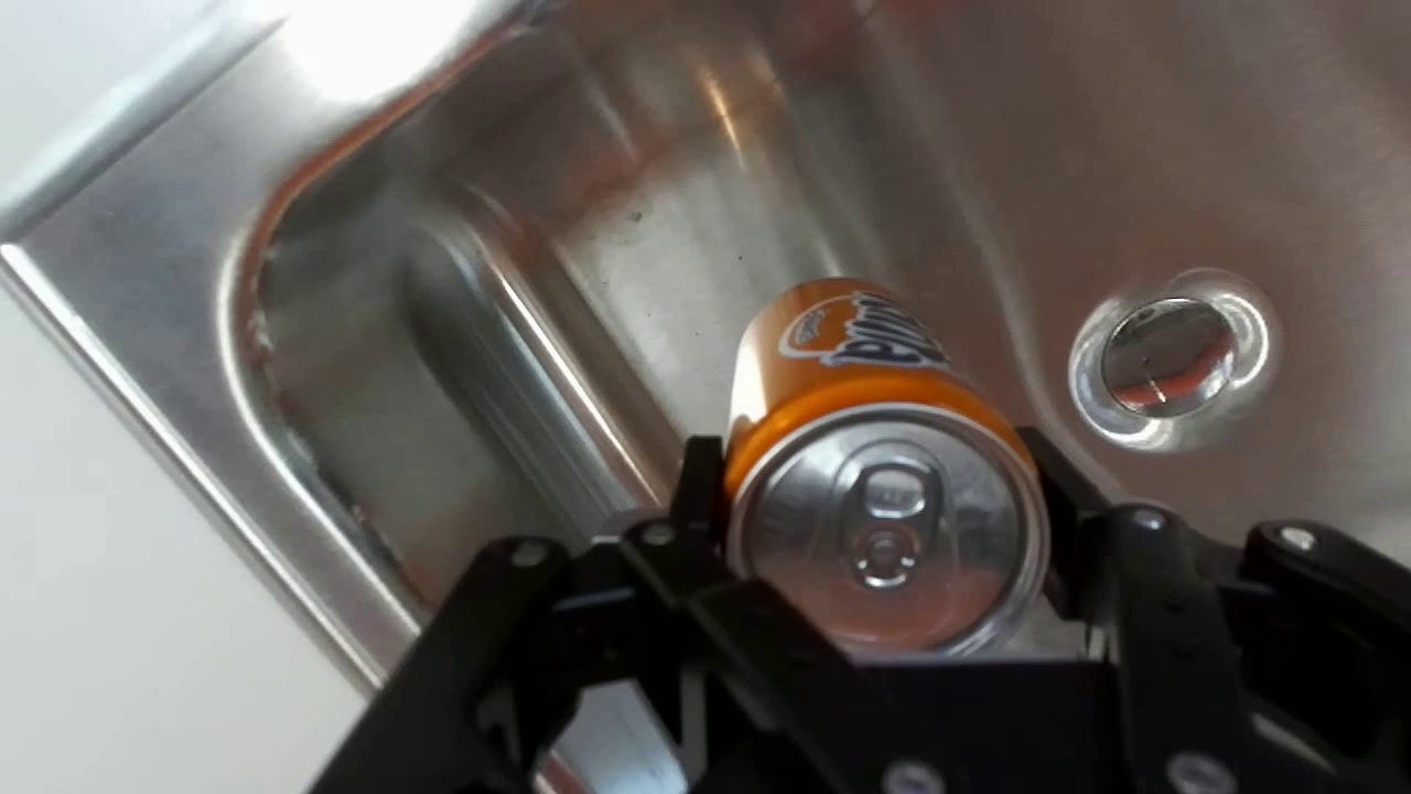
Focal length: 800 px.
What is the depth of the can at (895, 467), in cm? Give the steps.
True size ≈ 5.2 cm
Edge pixels: (725, 467), (1034, 467)
Size in pixels = 1034 - 725 = 309 px
Distance = focal length * true size / size in pixels = 800 * 5.2 / 309 = 13.5 cm
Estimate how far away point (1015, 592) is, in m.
0.14
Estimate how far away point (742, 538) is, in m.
0.14
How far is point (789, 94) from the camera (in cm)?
25.9
